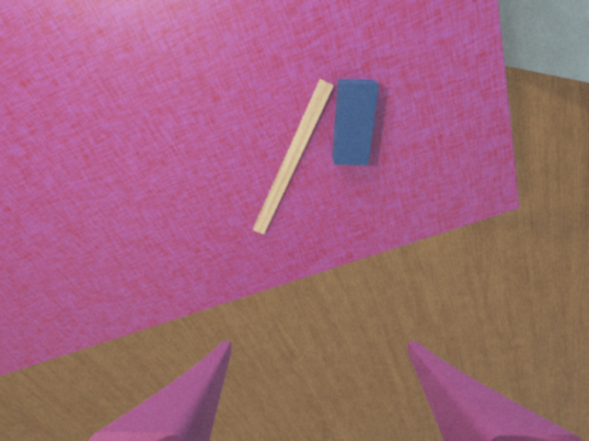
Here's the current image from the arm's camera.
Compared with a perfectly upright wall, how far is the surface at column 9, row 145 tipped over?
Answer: 90 degrees.
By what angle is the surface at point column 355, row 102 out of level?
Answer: 0 degrees.
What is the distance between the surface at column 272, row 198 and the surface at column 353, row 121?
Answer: 5.7 inches.
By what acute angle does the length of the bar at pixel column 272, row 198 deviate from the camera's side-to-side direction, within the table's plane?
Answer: 66 degrees.
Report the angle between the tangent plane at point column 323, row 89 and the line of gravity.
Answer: 89 degrees.
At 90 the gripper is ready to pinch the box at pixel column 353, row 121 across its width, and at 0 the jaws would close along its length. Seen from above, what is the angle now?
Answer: 88 degrees.
